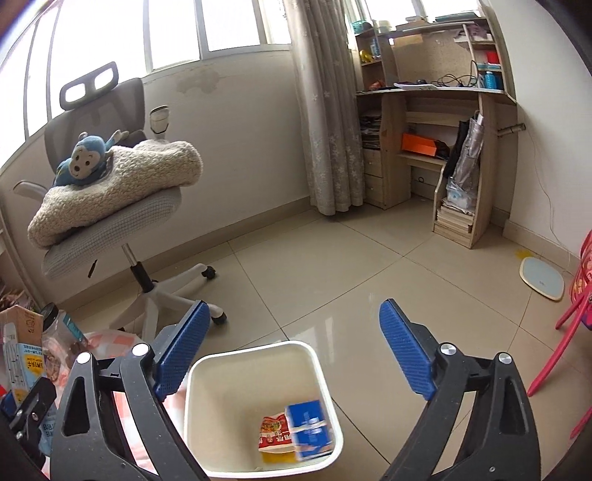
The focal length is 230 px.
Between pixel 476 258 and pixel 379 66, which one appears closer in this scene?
pixel 476 258

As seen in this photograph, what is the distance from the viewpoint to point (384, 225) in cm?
116.0

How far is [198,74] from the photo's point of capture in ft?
2.91

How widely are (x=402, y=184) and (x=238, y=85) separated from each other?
114.5 cm

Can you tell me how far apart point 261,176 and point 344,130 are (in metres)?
0.54

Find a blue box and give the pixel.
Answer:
(309, 429)

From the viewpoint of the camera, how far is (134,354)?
61 mm

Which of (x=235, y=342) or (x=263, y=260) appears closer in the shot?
(x=235, y=342)

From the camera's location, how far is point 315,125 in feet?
3.37

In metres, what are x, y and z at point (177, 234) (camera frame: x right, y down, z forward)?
(-0.674, -0.043, 1.177)

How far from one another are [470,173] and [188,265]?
1433 mm

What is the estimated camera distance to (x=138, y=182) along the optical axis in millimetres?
419

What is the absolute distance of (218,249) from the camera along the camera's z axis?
125.7cm

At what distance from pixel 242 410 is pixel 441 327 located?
609mm

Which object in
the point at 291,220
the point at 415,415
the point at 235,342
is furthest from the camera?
the point at 291,220

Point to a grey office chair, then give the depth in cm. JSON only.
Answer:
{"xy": [117, 227], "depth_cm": 39.9}

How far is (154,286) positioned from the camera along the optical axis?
73.4 centimetres

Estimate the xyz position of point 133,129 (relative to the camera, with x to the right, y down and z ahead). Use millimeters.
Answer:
(-643, -442, 647)

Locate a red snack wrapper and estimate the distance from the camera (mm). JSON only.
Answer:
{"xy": [274, 433], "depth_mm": 353}

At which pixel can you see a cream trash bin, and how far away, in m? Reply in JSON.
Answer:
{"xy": [255, 366], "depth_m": 0.362}

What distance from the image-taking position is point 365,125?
1180 millimetres
